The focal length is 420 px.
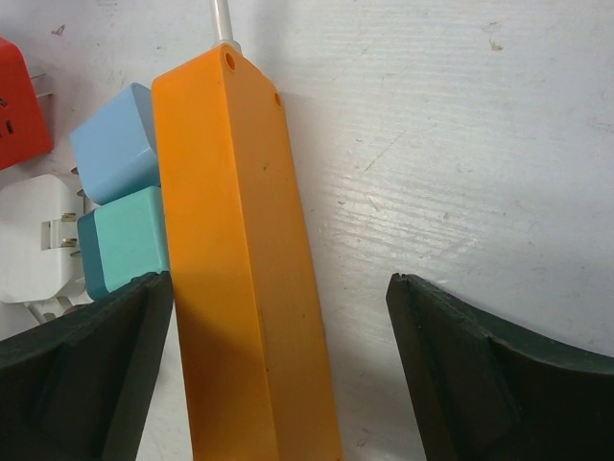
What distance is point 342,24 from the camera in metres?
0.174

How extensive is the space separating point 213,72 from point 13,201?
0.155 metres

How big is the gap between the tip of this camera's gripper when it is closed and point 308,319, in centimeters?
1.8

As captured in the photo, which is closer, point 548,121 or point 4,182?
point 548,121

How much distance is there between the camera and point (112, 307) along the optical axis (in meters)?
0.103

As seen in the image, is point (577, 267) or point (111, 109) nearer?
point (577, 267)

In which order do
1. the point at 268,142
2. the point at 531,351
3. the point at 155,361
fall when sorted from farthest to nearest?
1. the point at 268,142
2. the point at 155,361
3. the point at 531,351

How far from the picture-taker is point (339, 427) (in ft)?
0.520

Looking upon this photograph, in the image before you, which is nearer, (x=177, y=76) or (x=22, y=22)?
(x=177, y=76)

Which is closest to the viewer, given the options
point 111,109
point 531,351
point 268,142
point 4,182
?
point 531,351

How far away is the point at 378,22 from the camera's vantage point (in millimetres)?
168

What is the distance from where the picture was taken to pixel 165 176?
140 millimetres

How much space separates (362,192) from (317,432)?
88 millimetres

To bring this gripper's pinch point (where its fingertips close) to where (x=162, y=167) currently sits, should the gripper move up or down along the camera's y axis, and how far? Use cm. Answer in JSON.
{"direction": "up", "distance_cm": 4.0}

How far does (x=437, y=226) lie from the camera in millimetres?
153

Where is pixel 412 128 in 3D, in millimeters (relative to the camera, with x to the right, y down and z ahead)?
(40, -39, 160)

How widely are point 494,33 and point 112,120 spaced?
158 millimetres

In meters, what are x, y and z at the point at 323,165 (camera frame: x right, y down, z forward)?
(0.007, -0.026, 0.171)

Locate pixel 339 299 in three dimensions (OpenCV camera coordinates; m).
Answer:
(0.012, 0.027, 0.164)

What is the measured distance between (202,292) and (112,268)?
0.065 meters

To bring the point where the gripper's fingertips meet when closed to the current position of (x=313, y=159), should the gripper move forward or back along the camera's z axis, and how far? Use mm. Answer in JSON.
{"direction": "forward", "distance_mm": 24}

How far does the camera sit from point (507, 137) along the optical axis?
5.80 inches

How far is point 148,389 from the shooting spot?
0.411 ft

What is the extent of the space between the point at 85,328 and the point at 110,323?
10 millimetres

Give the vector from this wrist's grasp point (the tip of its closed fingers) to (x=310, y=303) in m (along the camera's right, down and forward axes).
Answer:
(0.011, 0.009, 0.008)

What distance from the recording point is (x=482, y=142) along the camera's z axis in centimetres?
15.0

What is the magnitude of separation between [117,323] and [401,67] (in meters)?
0.135
